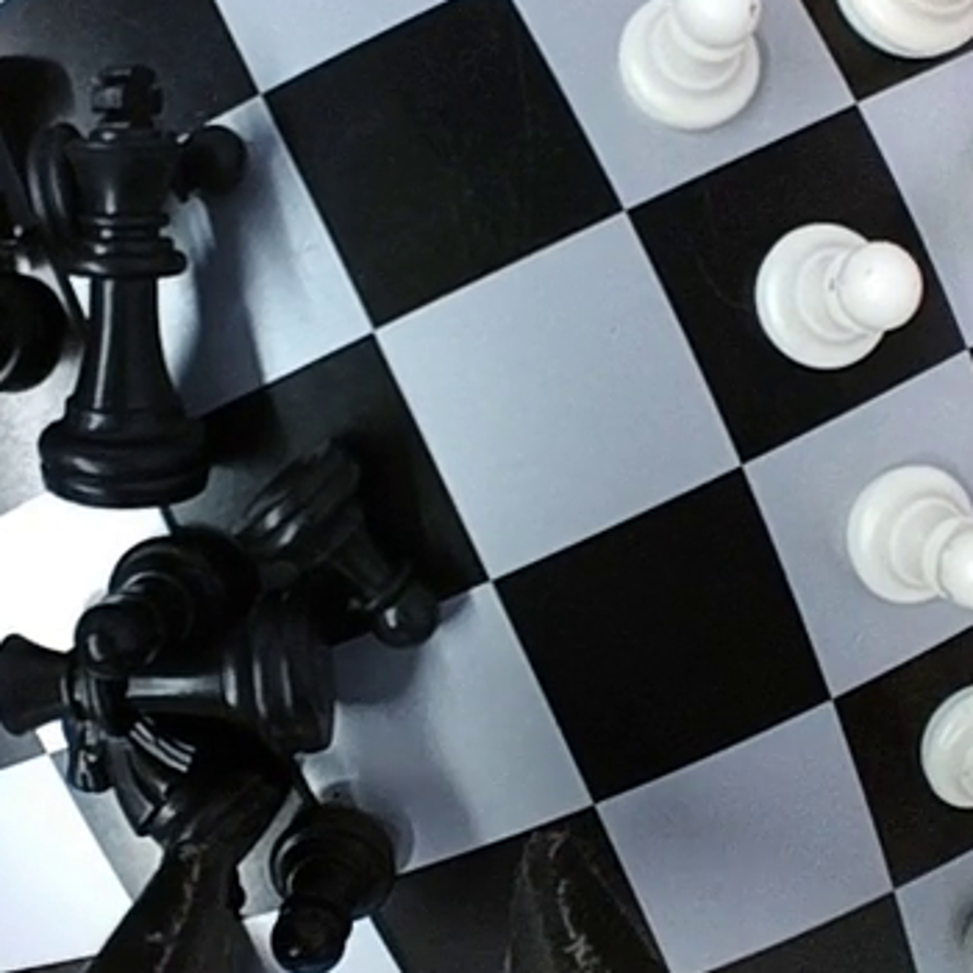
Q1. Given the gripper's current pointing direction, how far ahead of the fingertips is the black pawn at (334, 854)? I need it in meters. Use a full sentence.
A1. Looking down the gripper's axis, the fingertips are behind the black pawn at (334, 854) by 0.010 m.

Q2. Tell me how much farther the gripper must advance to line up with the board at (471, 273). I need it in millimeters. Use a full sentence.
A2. Ignoring sideways offset, the board at (471, 273) is ahead of the fingertips along the tool axis by 40 mm.

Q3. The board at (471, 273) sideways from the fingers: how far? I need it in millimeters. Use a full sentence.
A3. Laterally, the board at (471, 273) lies away from the gripper tips by 11 mm to the right.

